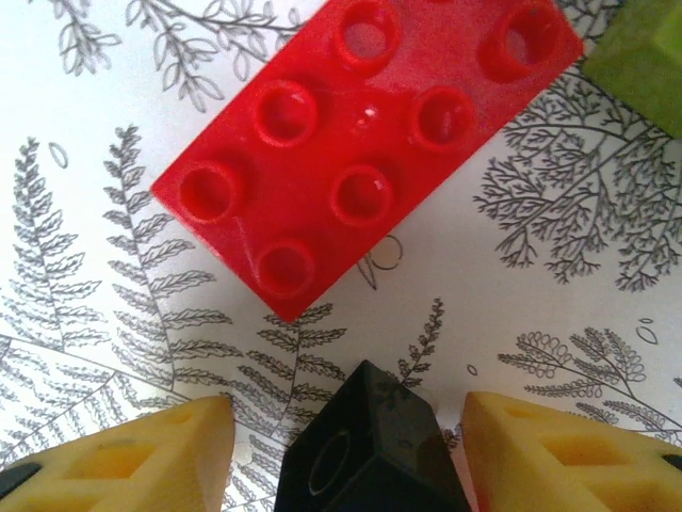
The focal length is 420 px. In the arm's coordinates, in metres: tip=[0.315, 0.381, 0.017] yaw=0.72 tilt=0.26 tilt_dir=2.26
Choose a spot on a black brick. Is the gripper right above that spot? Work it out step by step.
Black brick: pixel (368, 464)
Going straight down, the gripper lands at: (349, 414)
Offset right in the picture ≈ 0.002 m
Offset up in the picture ≈ 0.007 m (as if seen from straight overhead; perspective puts the point's pixel below the landing spot)
Picture right, in the arm's axes = (cos(yaw), sin(yaw)) = (cos(0.72), sin(0.72)) = (0.752, 0.659)
Picture up, in the arm's axes = (-sin(yaw), cos(yaw)) = (-0.659, 0.752)
Move = offset right × picture right + offset up × picture up = 0.002 × (0.752, 0.659) + 0.007 × (-0.659, 0.752) = (-0.003, 0.007) m
Goal = tip + move = (0.315, 0.381) + (-0.003, 0.007) = (0.312, 0.388) m
Length of the move = √((-0.003)² + 0.007²) = 0.008 m
Lined up (within 0.02 m)? 0.008 < 0.02, so yes
